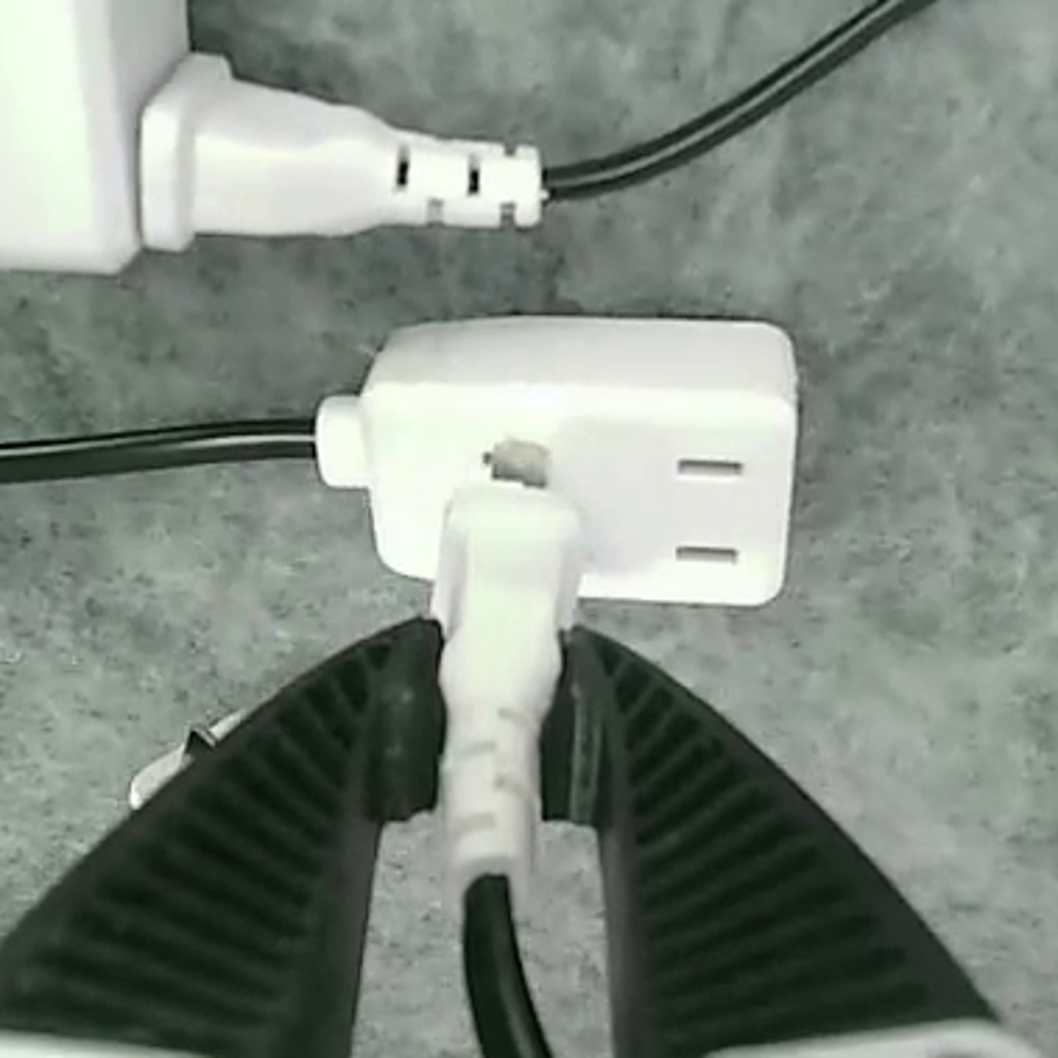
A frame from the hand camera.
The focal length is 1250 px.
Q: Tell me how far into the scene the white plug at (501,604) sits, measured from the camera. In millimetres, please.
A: 128 mm
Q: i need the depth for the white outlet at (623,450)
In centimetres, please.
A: 13.9 cm
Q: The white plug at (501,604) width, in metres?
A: 0.011 m
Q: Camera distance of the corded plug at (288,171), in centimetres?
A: 12.3 cm
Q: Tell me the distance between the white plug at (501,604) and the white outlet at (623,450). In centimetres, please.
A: 2.3 cm
